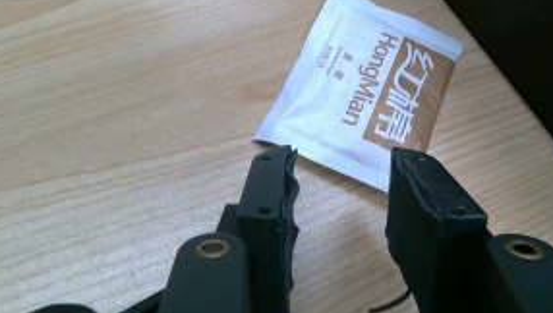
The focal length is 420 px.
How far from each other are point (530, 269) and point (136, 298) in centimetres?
8.5

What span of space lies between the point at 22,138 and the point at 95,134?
0.061 ft

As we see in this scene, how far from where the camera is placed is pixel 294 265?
0.356ft

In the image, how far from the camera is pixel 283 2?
0.473 ft

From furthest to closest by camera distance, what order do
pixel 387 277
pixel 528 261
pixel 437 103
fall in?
1. pixel 437 103
2. pixel 387 277
3. pixel 528 261

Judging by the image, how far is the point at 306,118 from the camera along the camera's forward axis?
4.85 inches

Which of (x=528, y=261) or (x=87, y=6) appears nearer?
(x=528, y=261)

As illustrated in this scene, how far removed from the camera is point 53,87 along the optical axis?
0.403 ft

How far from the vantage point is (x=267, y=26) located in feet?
0.46

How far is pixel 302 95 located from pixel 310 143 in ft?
0.05

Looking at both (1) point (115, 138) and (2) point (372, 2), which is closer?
(1) point (115, 138)

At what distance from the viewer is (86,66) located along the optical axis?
12.7 centimetres

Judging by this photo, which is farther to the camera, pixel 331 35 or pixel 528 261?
pixel 331 35

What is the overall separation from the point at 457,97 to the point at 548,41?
3.0 cm

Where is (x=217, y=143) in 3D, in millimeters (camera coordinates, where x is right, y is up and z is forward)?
(-16, 4, 120)

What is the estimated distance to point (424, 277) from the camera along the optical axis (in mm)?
74

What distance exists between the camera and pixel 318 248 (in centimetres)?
11.1

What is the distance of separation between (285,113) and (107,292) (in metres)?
0.07

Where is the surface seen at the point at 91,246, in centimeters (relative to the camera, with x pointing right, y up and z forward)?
(-4.5, -2.2, 10.6)

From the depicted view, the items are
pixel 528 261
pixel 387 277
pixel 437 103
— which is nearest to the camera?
pixel 528 261

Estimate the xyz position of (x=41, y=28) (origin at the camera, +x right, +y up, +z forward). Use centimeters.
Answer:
(-7.1, 3.9, 13.1)

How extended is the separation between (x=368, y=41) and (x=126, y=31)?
7.7 centimetres

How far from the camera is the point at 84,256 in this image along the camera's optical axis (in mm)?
105
